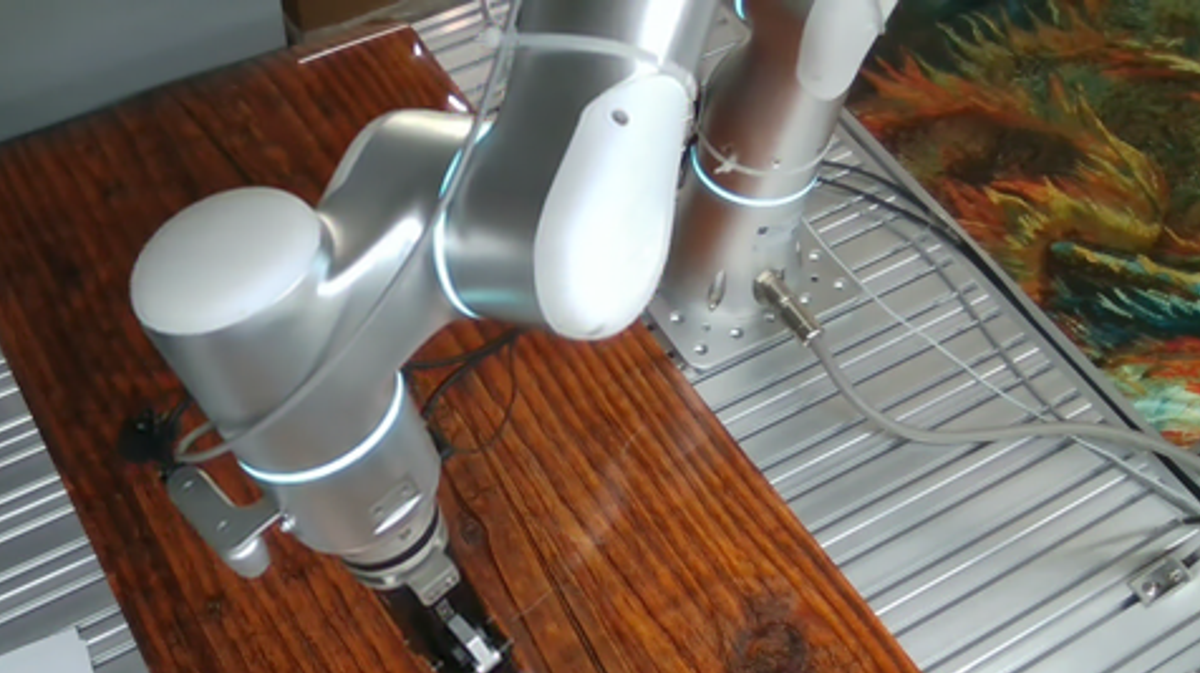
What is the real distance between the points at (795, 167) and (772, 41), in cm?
14.5
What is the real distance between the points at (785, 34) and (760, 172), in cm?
15.6
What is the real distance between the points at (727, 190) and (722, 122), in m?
0.074
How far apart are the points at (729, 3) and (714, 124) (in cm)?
12.4
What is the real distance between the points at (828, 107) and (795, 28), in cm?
11.1
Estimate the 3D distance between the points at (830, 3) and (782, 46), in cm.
6.4
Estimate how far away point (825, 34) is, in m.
0.917
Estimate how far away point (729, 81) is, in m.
1.029
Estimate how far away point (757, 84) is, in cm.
100.3
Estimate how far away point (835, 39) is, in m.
0.924
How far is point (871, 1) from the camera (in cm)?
91.6
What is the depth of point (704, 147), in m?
1.101
